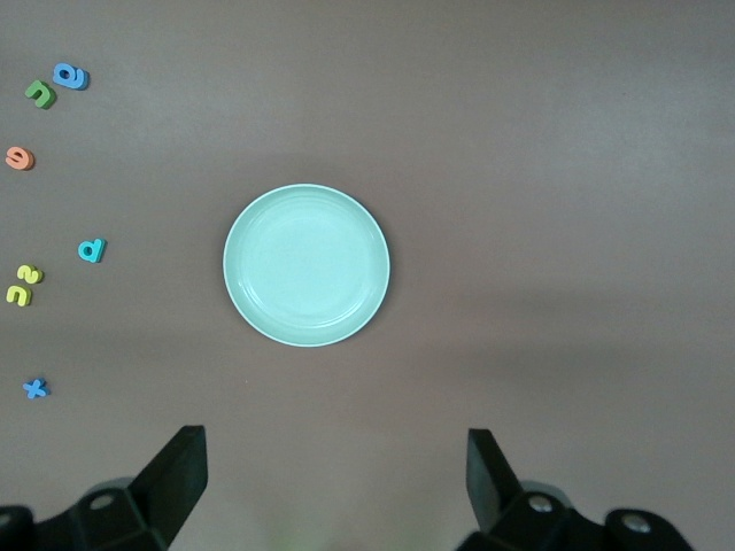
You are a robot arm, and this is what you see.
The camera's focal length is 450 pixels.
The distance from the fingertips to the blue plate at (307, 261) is 16 inches.
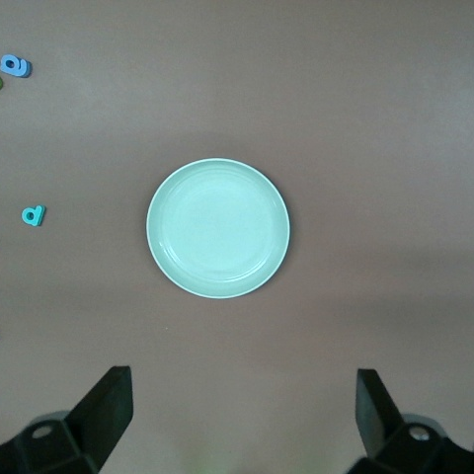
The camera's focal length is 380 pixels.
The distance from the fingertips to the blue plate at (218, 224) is 16 inches.
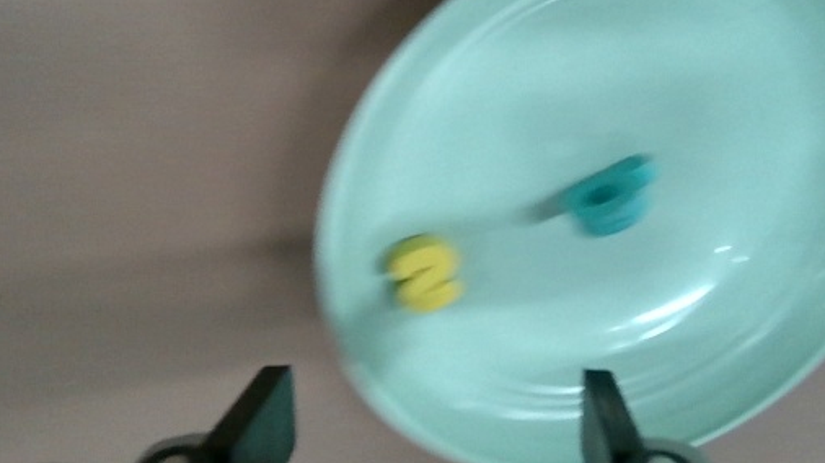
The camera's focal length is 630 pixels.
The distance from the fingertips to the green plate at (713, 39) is 5 inches.
